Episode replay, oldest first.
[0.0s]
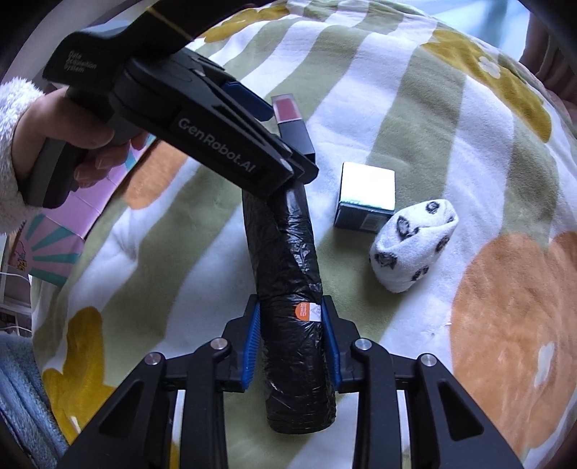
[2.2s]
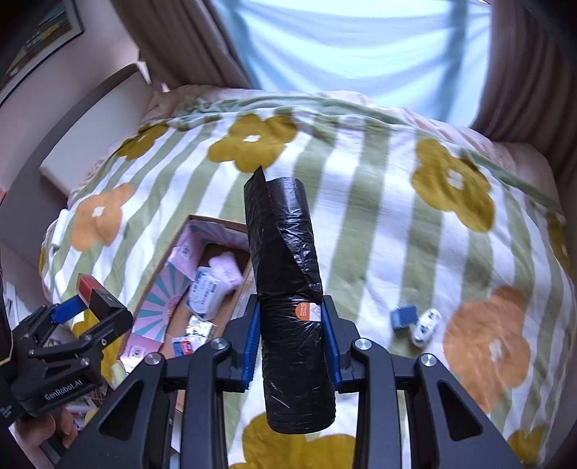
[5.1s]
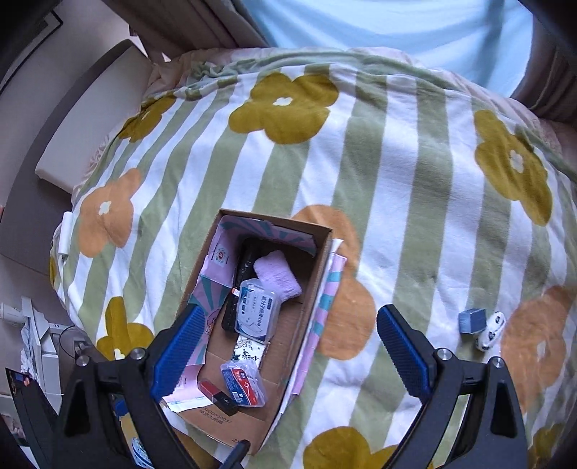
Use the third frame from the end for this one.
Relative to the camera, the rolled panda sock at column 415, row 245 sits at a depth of 10.7 centimeters.
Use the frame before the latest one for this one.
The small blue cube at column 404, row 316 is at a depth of 32.3 centimeters.
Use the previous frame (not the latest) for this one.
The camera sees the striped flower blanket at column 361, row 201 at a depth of 43.7 centimeters.
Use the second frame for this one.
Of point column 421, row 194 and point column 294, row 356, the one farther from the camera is point column 421, row 194.
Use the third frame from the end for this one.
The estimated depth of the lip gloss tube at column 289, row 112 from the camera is 15.2 centimeters.
